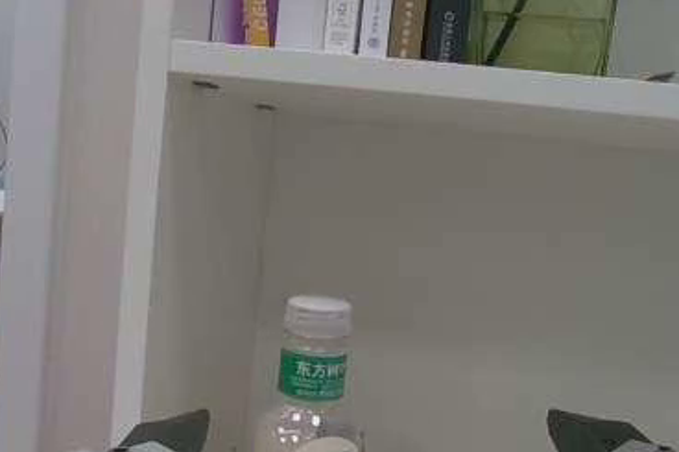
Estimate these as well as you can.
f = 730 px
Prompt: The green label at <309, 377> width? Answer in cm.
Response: 2.6 cm

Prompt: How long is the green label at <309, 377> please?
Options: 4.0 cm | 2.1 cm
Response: 4.0 cm

